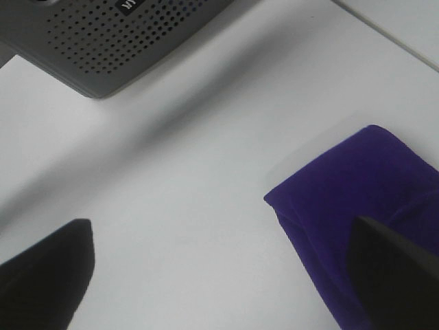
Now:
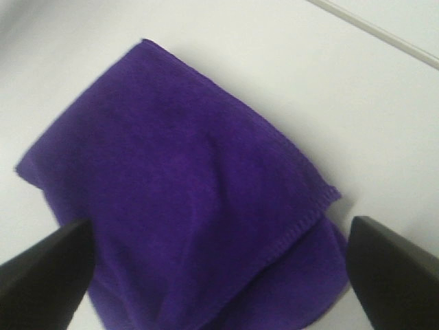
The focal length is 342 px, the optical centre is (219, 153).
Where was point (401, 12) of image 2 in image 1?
out of view
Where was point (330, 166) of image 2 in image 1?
out of view
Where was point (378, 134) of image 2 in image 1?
out of view
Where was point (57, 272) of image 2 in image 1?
on the gripper
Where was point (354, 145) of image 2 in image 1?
out of view
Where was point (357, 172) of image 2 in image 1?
out of view
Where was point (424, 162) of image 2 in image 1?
out of view
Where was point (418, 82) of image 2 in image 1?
out of view
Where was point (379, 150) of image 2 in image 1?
out of view
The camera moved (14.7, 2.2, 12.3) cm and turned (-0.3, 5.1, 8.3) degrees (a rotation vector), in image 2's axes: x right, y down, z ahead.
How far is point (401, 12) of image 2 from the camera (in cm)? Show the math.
In image 1: out of view, so can't triangulate
Depth by eye: about 22.8 cm
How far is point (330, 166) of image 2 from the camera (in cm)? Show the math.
In image 1: out of view, so can't triangulate
Depth by eye: about 21.1 cm
